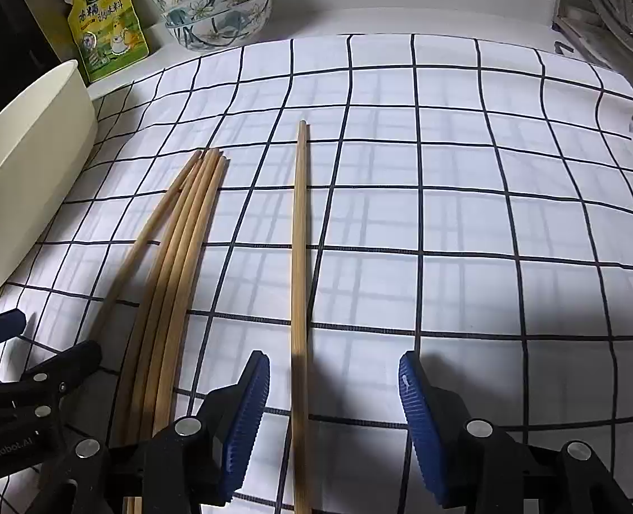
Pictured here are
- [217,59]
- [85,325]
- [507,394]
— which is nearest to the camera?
[507,394]

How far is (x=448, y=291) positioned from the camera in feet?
0.465

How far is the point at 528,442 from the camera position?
0.101 metres

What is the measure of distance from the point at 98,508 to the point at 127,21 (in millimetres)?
539

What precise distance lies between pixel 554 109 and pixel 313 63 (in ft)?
0.599

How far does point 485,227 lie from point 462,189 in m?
0.026

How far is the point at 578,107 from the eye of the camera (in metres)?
0.180

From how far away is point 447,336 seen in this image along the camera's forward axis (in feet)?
0.433

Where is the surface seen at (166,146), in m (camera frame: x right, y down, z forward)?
(-0.116, -0.086, 0.240)

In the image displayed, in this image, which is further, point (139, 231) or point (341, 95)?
point (341, 95)

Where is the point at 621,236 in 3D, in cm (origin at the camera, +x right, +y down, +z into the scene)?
(16.5, -1.5, 13.4)

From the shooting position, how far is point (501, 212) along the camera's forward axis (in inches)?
6.16

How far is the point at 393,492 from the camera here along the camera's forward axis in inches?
4.10

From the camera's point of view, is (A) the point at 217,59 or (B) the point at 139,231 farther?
(A) the point at 217,59

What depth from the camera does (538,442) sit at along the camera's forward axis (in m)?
0.100

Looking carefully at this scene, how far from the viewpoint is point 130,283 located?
17.7cm

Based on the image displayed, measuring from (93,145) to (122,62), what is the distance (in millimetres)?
238

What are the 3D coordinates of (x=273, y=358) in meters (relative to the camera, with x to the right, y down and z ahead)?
(-0.019, 0.043, 0.142)

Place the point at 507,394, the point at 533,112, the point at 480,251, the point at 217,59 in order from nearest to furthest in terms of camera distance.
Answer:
the point at 507,394 → the point at 480,251 → the point at 533,112 → the point at 217,59

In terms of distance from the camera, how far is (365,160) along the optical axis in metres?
0.191

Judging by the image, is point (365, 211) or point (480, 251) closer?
point (480, 251)

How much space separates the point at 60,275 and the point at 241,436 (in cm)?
20.3

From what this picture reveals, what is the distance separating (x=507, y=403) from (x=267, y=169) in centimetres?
17.6
